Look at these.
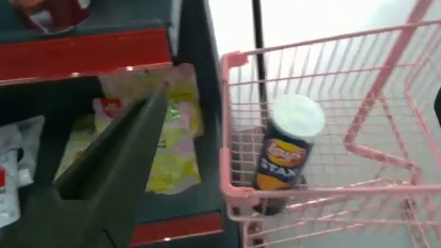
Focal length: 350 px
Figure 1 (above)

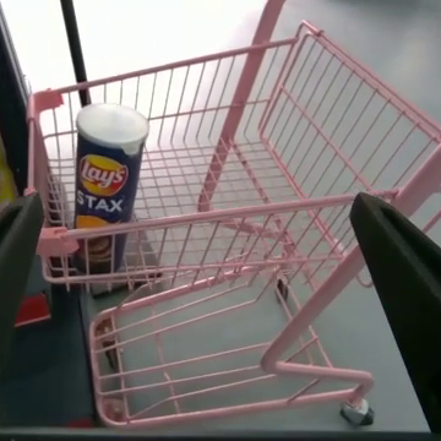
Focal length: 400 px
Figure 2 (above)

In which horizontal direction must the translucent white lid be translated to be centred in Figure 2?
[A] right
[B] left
A
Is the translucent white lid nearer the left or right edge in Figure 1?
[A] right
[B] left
A
